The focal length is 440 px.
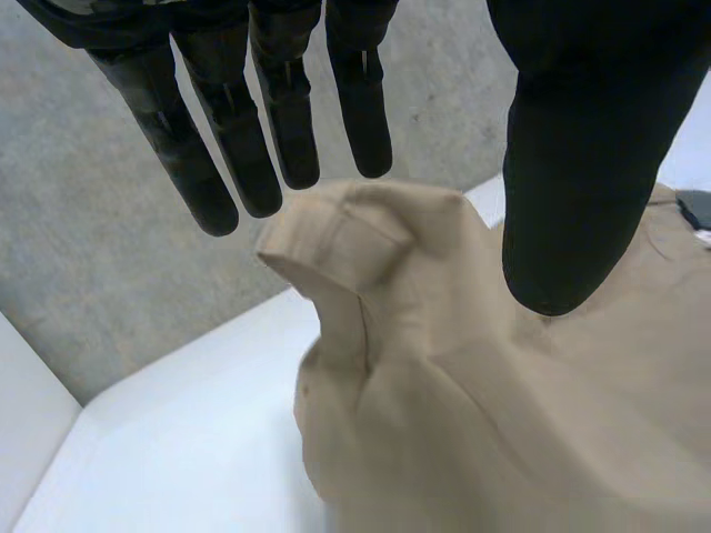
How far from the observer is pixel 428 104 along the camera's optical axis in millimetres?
699

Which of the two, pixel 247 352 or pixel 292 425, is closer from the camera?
pixel 292 425

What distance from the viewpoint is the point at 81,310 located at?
63.0 cm

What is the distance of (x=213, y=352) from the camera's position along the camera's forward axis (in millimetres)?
595

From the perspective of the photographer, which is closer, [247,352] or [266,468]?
[266,468]

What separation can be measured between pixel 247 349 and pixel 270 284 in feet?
0.529

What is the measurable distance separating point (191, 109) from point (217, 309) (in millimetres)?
298

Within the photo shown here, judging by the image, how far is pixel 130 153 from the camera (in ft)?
1.965

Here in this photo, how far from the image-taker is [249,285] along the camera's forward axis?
2.265ft

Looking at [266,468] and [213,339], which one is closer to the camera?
[266,468]

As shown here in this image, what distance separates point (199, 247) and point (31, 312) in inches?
9.74

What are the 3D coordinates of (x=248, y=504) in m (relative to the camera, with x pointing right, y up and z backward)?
(-0.077, -0.167, -0.307)

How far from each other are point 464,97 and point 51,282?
687 mm

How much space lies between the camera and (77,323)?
63.3cm

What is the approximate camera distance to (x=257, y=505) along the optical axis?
30.3 centimetres

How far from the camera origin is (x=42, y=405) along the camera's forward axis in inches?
22.54

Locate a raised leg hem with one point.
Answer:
[346, 229]

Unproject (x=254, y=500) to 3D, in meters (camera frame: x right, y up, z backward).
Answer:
(-0.072, -0.164, -0.309)
